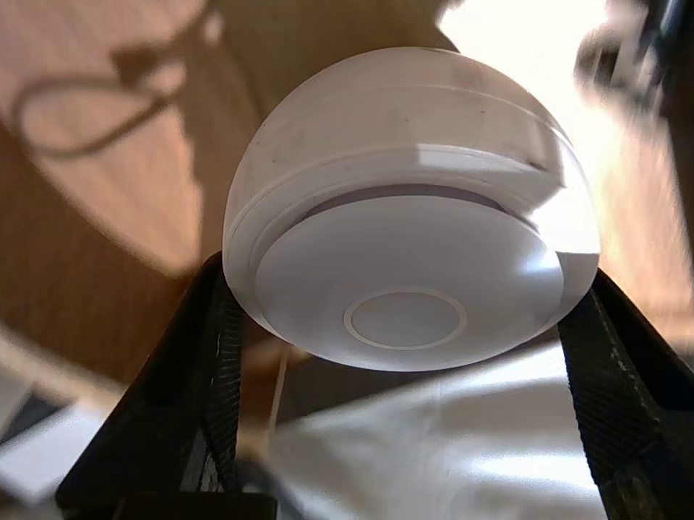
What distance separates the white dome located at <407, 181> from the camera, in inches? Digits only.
2.9
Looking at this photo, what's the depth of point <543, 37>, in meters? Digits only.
0.167
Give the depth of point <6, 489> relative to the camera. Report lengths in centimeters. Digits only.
36.7
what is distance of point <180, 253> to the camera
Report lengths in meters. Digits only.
0.308
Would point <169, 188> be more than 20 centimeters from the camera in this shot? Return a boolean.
True
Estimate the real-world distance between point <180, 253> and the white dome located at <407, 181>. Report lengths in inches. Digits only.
10.3
